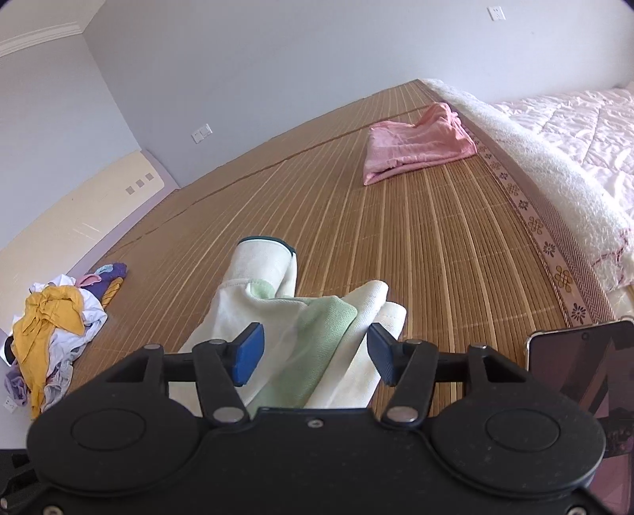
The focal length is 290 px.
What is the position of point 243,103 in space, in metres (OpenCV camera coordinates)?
(-0.464, -1.023, 1.710)

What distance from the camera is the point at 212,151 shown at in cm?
199.0

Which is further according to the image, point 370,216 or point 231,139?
point 231,139

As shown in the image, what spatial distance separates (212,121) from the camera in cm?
183.0

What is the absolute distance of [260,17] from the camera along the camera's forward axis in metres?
1.31

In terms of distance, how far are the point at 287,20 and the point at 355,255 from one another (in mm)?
1738

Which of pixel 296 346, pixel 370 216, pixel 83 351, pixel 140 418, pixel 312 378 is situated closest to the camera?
pixel 140 418

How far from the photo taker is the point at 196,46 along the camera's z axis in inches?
58.31

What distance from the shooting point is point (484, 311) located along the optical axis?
17.2cm

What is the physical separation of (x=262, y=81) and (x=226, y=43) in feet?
1.23

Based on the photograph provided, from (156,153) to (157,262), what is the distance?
75.60 inches

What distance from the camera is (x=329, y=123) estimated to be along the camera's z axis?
117.7 centimetres

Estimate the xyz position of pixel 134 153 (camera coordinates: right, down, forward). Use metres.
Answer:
(-1.446, -0.847, 1.934)

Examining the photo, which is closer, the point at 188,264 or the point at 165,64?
the point at 188,264

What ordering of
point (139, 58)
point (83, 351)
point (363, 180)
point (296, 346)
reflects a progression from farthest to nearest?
point (139, 58), point (83, 351), point (363, 180), point (296, 346)

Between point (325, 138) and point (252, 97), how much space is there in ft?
3.65

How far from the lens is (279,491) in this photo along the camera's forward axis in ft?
0.12

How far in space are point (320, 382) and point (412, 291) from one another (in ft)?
0.36

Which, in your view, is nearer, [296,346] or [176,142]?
[296,346]

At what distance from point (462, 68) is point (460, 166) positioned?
1.49 meters

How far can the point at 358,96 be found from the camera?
60.39 inches

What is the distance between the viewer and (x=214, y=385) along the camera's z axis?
65 millimetres

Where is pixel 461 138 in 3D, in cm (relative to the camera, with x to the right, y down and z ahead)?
(19.6, -16.2, 33.5)
